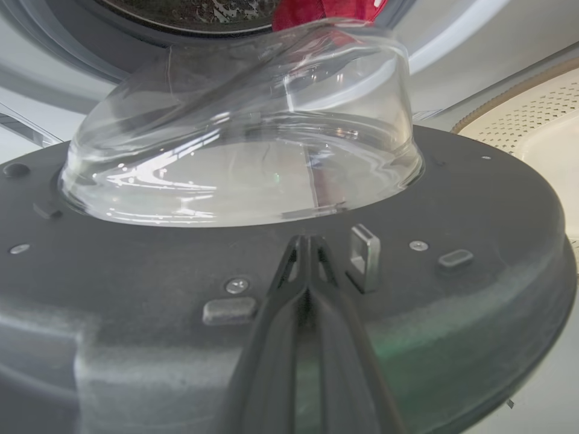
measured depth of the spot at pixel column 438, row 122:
47.5 cm
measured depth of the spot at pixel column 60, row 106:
30.6 cm
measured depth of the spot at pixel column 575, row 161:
34.8 cm
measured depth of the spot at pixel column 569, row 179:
35.7 cm
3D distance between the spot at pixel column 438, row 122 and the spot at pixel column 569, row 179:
19.2 cm
